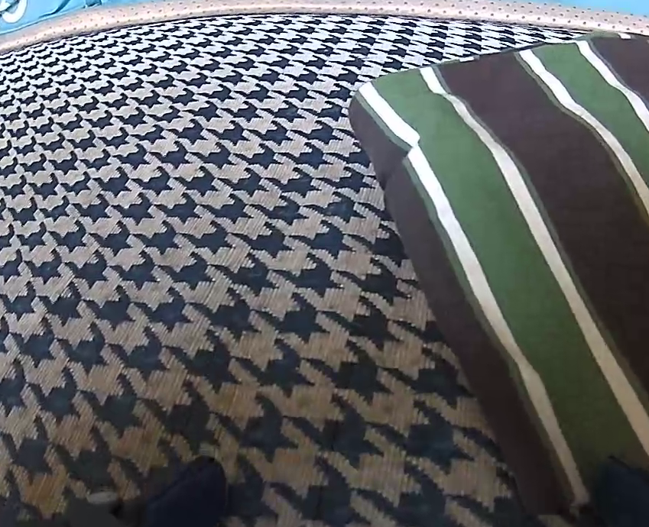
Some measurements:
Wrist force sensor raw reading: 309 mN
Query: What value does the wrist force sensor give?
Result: The wrist force sensor gives 309 mN.
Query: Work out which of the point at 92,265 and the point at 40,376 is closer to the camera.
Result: The point at 40,376.
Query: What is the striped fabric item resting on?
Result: The striped fabric item is resting on the houndstooth-patterned surface.
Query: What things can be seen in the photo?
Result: A houndstooth-patterned surface, a striped cushion-like item, a dotted trim, some blue material and dark gripper tips.
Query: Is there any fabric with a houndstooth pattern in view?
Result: Yes, there is.
